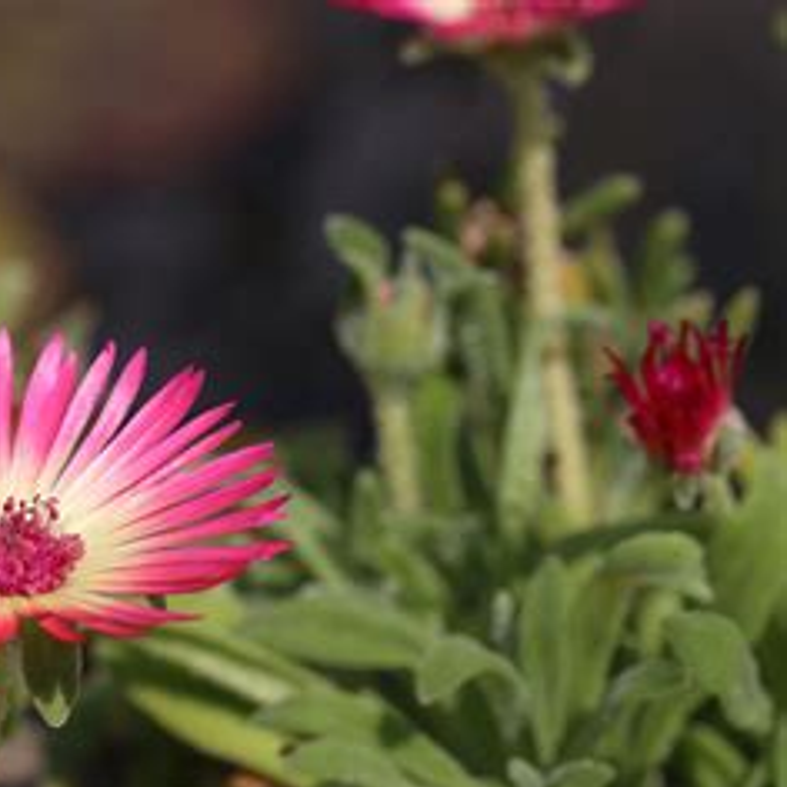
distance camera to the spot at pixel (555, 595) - 13.7 inches
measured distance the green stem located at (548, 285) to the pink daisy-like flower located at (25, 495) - 3.3 inches
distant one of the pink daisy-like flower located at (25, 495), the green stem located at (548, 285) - the green stem
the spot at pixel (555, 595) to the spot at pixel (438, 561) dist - 1.3 inches
